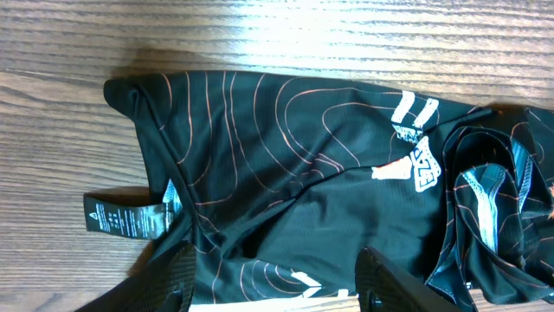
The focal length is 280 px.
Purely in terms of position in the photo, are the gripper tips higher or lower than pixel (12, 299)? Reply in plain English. The gripper tips are higher in the photo.
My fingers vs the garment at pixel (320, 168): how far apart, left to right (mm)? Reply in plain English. The side-to-side move that centers the gripper on the garment at pixel (320, 168) is 28 millimetres right.
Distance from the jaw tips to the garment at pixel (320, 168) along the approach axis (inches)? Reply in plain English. The approach depth from the fingertips to the garment at pixel (320, 168) is about 3.5 inches.
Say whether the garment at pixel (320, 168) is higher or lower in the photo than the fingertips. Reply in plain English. The garment at pixel (320, 168) is higher in the photo.
